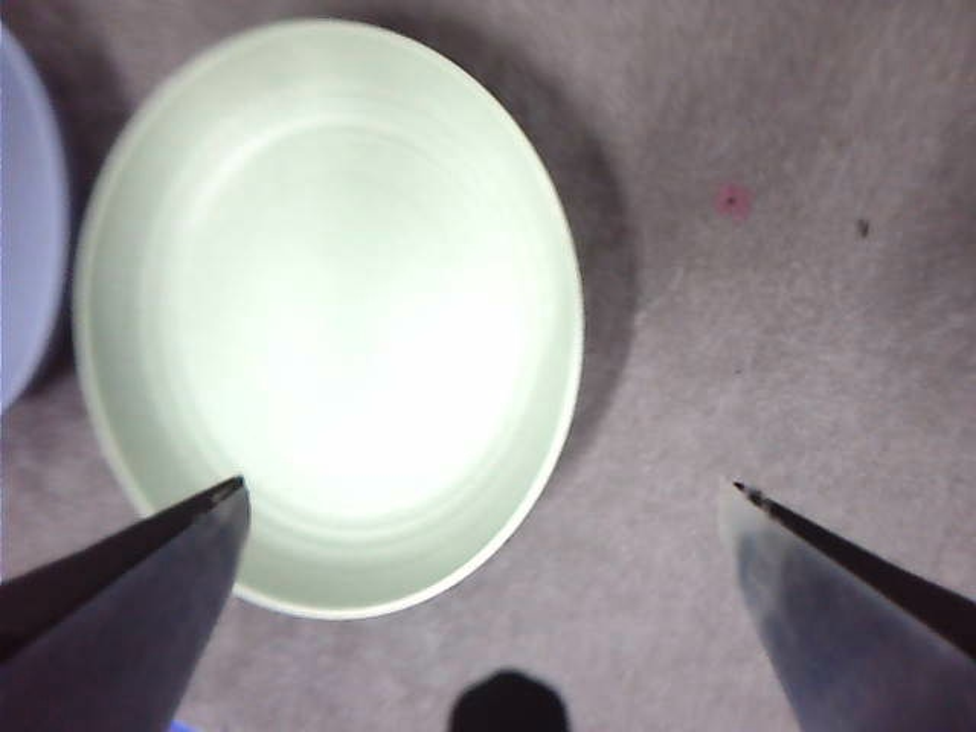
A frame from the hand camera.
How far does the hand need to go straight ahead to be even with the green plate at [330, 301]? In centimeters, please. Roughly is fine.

13 centimeters

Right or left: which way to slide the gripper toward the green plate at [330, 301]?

Left

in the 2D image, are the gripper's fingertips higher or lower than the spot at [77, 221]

Lower

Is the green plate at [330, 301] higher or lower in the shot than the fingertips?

Higher

